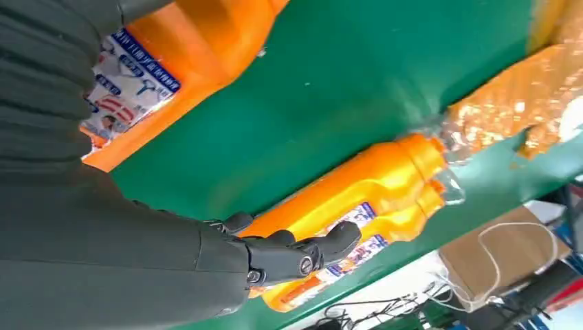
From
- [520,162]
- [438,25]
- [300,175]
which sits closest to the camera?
[438,25]

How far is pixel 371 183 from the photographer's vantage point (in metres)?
0.308

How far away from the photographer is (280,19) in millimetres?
213

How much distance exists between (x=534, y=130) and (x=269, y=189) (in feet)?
1.279

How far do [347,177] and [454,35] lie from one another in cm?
16.5

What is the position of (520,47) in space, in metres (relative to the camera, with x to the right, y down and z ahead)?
(0.235, -0.123, 0.302)

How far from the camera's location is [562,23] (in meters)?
0.292

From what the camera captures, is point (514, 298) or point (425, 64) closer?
point (425, 64)

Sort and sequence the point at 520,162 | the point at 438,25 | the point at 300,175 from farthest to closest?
the point at 520,162
the point at 300,175
the point at 438,25

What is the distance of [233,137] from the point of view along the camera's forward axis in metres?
0.279

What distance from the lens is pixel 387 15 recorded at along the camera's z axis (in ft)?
0.770

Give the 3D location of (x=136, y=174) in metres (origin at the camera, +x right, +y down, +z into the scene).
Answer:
(-0.147, 0.007, 0.280)

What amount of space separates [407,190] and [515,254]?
0.501 m

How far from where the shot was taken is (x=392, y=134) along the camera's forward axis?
34.2cm

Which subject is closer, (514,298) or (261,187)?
(261,187)

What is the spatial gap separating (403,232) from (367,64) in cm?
22.4

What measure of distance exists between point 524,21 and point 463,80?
69 mm

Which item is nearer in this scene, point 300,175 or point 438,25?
point 438,25

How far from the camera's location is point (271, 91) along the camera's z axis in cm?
25.5

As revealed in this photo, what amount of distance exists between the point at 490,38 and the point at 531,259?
553 millimetres

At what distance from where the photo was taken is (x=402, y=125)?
337 millimetres

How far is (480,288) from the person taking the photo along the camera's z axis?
2.054 feet

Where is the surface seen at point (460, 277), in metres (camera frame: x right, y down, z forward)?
(0.373, 0.245, 0.654)
